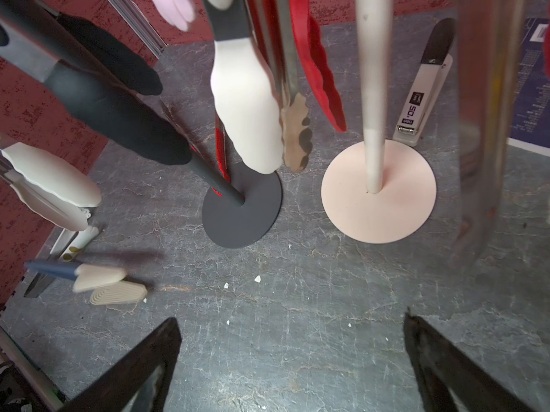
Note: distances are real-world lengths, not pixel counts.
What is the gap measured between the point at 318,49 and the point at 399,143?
9.31 inches

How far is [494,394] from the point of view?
2.28 inches

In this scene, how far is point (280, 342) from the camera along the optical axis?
0.278 meters

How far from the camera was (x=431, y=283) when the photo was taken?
240 millimetres

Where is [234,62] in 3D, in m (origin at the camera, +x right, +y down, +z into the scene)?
(-0.018, -0.062, 0.107)

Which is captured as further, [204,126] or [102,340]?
[204,126]

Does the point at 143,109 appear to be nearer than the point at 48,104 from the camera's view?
Yes

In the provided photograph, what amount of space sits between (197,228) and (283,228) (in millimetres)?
150

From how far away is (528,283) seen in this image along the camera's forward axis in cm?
20.9

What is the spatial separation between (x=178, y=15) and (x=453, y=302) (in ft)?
1.025

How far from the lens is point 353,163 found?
0.319 meters

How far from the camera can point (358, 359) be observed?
0.796 feet

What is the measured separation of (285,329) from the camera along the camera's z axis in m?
0.281

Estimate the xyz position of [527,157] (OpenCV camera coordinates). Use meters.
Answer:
(0.288, -0.052, 0.244)

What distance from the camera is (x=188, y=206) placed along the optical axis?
41.4 cm

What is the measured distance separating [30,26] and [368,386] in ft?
1.150

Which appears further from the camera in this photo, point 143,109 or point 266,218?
point 266,218
